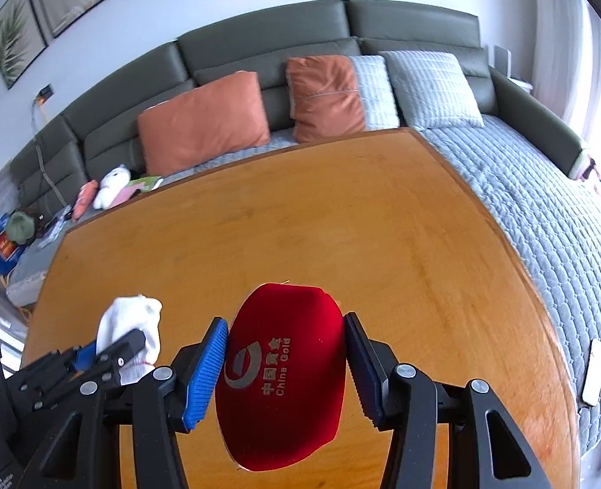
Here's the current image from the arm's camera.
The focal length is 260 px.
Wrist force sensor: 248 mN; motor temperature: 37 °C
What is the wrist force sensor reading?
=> 248 mN
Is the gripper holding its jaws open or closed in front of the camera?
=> The jaws are partly open, with the red object between them.
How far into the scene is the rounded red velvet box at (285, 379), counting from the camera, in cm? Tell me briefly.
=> Roughly 8.9 centimeters.
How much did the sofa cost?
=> I can't tell the sofa's price from a photo.
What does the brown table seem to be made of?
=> Wood
